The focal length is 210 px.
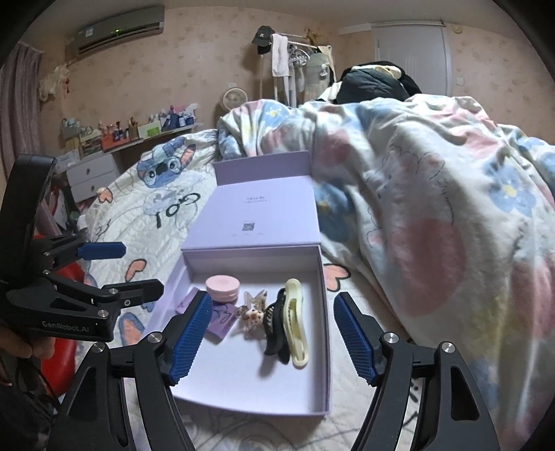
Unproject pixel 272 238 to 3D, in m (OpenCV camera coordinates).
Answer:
(-0.001, 0.001, 0.318)

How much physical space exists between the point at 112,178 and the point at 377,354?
1643mm

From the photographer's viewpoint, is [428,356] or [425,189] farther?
[425,189]

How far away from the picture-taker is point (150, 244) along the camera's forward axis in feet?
1.431

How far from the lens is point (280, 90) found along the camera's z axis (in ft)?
4.659

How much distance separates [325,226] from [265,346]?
233 millimetres

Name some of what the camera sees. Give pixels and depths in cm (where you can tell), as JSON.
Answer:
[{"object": "open lilac cardboard box", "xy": [324, 347]}, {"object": "round pink compact", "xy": [222, 287], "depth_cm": 28.9}]

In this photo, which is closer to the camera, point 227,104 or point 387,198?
point 387,198

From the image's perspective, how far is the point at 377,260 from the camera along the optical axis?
271 mm

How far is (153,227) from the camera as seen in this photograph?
1.609 feet

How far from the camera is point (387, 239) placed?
265 millimetres

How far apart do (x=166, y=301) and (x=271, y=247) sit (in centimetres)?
17.4

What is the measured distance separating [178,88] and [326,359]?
80.73 inches

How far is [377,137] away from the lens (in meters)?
0.307

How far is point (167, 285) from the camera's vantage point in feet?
0.923

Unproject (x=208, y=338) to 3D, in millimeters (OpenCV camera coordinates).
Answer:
(-90, 139, 262)

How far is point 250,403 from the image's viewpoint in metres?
0.190

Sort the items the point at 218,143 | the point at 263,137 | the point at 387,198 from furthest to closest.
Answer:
the point at 218,143 > the point at 263,137 > the point at 387,198
